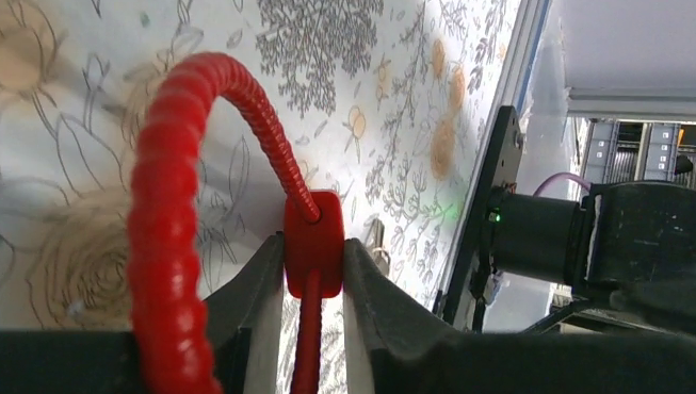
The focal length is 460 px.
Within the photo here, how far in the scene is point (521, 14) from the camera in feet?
1.34

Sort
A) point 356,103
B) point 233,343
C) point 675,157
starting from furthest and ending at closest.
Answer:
point 675,157
point 356,103
point 233,343

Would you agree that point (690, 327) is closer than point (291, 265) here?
Yes

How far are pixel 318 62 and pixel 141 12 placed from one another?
7.5 centimetres

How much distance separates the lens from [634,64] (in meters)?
0.59

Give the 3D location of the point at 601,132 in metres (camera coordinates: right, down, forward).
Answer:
(2.139, -0.548, 3.972)

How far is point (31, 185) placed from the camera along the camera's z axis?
0.09 m

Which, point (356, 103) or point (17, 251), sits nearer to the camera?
point (17, 251)

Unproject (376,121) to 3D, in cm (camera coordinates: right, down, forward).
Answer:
(1.3, -3.5, 21.5)

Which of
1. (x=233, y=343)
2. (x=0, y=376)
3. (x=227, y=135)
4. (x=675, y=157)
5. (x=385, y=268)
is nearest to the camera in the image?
(x=0, y=376)

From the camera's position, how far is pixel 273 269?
0.11 meters

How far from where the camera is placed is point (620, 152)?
4.09 meters

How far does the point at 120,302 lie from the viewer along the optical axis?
11.6 cm

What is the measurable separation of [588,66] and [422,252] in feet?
1.57

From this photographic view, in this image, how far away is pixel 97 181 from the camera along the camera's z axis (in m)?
0.11

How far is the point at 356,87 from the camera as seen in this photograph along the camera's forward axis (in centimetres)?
19.7

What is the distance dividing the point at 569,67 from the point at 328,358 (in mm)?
577

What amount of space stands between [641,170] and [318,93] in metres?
4.52

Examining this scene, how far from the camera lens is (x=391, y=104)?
22.7cm

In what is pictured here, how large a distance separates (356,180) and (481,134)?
18.0 centimetres

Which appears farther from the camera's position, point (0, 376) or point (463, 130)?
point (463, 130)

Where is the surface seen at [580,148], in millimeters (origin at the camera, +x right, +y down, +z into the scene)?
(433, -91, 879)

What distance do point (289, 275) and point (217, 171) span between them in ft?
0.12
